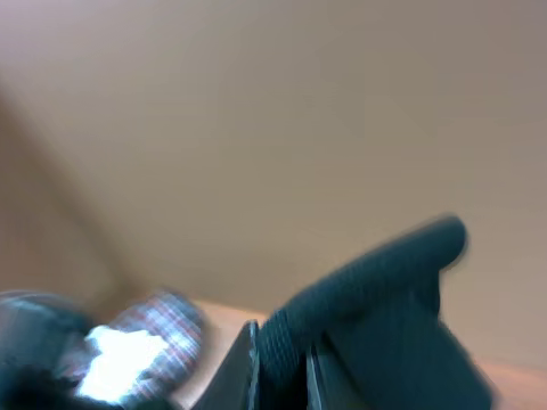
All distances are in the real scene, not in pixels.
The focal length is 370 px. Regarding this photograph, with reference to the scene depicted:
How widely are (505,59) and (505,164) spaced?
112 millimetres

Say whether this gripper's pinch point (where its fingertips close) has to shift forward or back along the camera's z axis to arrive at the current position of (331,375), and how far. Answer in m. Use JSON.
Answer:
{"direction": "back", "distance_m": 0.031}

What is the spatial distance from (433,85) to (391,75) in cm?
4.4

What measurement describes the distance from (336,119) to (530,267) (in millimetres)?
301

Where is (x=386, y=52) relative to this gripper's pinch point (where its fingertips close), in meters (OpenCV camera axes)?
(0.112, -0.190, 0.276)

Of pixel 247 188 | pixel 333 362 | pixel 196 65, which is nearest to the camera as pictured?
pixel 333 362

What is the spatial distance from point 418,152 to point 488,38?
0.437 ft

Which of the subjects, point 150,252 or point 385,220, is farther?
point 150,252

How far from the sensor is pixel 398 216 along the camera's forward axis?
482mm

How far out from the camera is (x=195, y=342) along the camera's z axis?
0.729m

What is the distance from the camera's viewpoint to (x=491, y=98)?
0.354m

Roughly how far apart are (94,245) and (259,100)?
64.4 centimetres

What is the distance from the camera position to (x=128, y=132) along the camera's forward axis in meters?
0.617

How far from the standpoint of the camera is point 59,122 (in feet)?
2.240

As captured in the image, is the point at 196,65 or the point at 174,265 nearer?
the point at 196,65

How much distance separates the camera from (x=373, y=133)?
43.1cm

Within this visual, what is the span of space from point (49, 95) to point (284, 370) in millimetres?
729

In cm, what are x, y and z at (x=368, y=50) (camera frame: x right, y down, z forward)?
(9.9, -16.0, 37.8)

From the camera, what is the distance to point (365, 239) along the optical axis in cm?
53.0

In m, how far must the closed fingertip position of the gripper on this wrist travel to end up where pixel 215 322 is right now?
0.743

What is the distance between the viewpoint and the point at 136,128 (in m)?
0.604

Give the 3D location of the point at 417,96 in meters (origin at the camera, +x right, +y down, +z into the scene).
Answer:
(0.153, -0.115, 0.384)

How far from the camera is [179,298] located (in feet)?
2.622

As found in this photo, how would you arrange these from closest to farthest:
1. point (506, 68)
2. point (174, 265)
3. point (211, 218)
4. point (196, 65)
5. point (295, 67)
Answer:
point (506, 68), point (295, 67), point (196, 65), point (211, 218), point (174, 265)

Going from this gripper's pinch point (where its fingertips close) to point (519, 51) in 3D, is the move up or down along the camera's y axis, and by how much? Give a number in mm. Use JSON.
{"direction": "up", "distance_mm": 173}

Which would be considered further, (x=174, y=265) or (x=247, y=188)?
(x=174, y=265)

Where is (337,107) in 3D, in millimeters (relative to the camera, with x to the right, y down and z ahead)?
(76, -115, 431)
